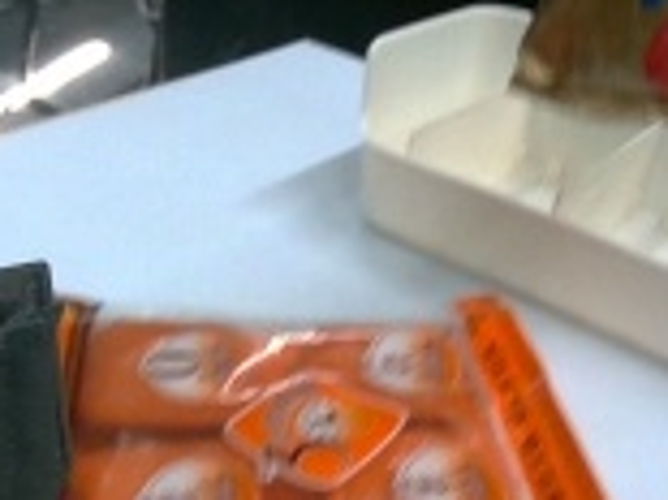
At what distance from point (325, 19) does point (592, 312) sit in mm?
1193

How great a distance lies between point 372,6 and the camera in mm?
1473

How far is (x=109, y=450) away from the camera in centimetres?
30.5

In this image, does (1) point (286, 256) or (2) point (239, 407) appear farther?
(1) point (286, 256)

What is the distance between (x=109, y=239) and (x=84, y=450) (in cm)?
16.0

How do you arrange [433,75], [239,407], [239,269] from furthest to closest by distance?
[433,75] → [239,269] → [239,407]

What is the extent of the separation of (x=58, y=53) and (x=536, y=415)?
2.135 m

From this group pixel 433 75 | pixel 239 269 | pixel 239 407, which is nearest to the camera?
pixel 239 407

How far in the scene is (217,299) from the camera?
0.417 meters

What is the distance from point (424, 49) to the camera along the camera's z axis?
1.596 ft

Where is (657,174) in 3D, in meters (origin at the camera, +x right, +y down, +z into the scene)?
(0.177, -0.041, 0.501)

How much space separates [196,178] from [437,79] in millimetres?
139

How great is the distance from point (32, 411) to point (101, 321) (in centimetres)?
29.6

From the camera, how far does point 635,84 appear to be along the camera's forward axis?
352 millimetres

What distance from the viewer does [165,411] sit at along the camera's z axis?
32.1 cm

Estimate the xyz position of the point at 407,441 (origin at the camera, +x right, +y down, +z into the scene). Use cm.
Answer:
(2.5, 6.4, 31.1)

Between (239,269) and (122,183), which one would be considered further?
(122,183)

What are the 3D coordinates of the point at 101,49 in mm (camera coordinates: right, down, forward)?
(-554, -481, 2328)

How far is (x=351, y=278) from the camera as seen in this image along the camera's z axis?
0.442 m

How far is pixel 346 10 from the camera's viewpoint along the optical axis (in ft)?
4.927

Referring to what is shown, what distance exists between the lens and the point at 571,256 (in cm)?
40.8

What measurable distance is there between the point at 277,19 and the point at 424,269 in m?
1.194
